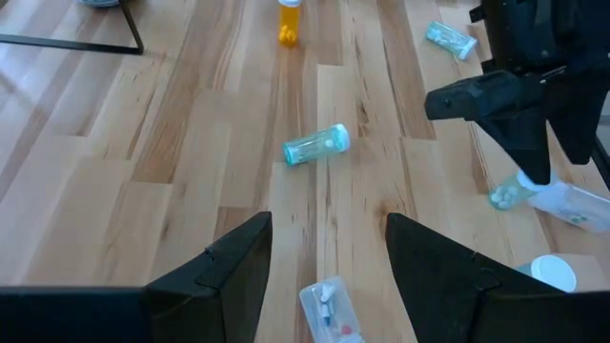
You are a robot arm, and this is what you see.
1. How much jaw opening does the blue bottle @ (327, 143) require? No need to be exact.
roughly 1 in
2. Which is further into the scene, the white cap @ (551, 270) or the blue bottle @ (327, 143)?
the blue bottle
